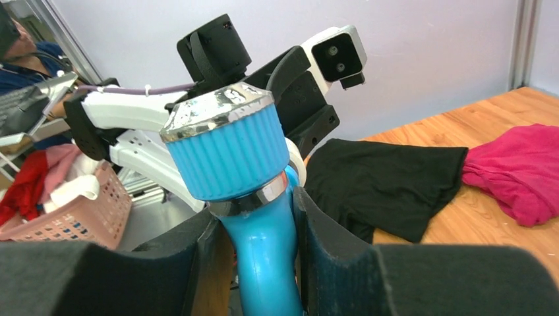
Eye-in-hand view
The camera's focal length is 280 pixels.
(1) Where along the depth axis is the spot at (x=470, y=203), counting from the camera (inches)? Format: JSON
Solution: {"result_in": 19.2}
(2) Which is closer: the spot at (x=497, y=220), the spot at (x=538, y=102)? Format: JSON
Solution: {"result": "spot at (x=497, y=220)"}
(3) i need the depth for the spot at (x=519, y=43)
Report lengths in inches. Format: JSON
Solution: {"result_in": 27.5}
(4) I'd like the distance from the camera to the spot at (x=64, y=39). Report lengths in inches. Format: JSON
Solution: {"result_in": 24.3}
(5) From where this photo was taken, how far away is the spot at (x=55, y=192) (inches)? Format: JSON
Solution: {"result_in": 25.4}
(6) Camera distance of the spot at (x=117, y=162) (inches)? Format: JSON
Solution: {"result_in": 19.9}
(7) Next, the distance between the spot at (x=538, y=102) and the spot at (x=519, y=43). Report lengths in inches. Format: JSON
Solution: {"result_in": 6.6}
